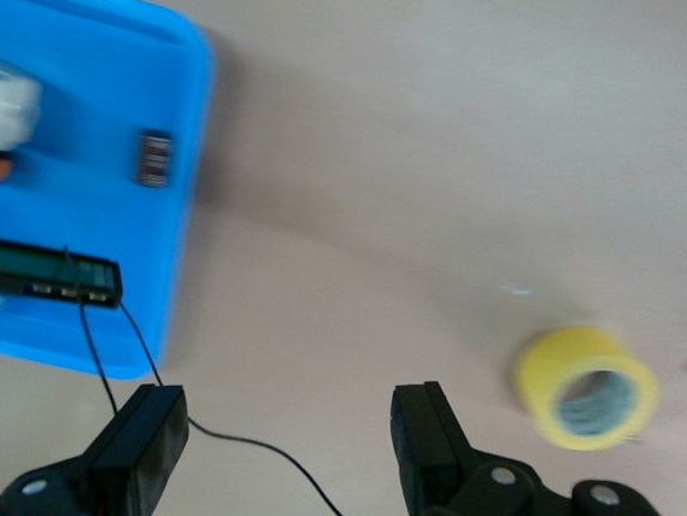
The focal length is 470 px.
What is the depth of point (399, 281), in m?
0.44
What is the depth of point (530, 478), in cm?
9.7
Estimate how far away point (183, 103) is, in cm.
37.7
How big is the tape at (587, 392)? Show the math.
True size: about 12.2 cm
Edges: (535, 341), (629, 435)
Apparent size = sqrt((629 - 535)^2 + (435 - 341)^2) = 133 px
